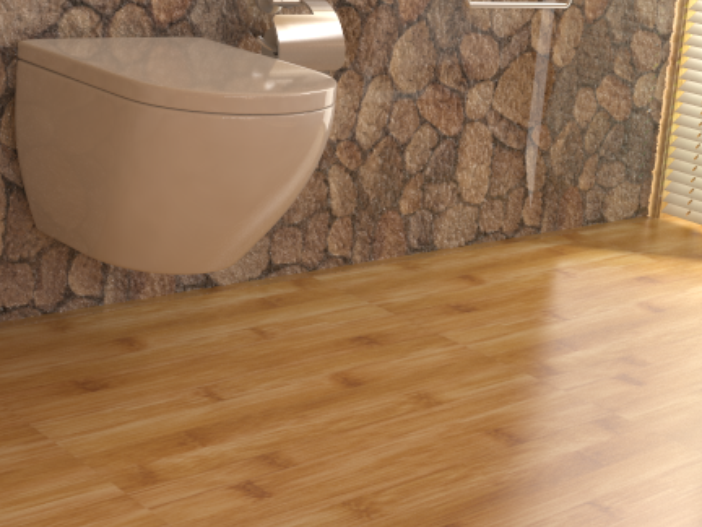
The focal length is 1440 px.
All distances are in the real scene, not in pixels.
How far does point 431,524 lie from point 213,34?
1113 millimetres

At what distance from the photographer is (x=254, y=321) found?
9.03 ft

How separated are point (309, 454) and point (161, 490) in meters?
0.25

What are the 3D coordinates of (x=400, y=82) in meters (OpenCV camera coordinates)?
(0.10, -0.38, 3.05)

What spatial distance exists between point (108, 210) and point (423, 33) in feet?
3.21

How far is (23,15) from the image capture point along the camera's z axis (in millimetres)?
2463

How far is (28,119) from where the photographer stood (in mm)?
2464

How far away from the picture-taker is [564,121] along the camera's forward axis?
3.42 meters

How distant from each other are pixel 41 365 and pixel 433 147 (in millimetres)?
1063

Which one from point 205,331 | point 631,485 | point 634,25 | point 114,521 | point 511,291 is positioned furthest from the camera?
point 634,25

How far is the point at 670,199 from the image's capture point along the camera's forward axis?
3737 mm

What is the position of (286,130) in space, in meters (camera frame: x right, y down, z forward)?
(-0.10, -0.20, 2.23)

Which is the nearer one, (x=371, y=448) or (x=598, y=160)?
(x=371, y=448)

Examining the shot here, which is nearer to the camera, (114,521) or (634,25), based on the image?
(114,521)

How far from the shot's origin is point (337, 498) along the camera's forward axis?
6.80ft

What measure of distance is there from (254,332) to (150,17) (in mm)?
602

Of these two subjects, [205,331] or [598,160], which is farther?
[598,160]

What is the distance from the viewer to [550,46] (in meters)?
3.32

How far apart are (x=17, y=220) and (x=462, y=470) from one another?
3.02 ft

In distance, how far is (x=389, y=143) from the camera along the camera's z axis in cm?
308

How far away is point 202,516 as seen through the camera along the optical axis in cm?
200

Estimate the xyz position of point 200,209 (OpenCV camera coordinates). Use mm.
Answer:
(-231, -86, 2274)

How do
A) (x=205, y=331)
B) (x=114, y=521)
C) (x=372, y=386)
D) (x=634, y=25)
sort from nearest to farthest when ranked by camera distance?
(x=114, y=521), (x=372, y=386), (x=205, y=331), (x=634, y=25)
